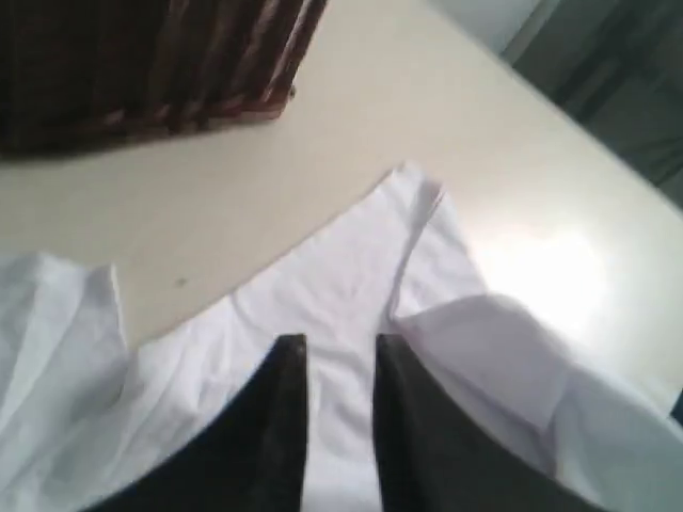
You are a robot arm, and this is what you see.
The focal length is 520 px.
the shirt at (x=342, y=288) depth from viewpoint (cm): 42.8
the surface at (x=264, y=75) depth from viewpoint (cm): 47.9
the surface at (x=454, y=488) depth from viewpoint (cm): 6.4
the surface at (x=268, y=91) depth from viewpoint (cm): 50.3
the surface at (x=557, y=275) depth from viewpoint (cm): 55.7
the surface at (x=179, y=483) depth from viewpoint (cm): 6.3
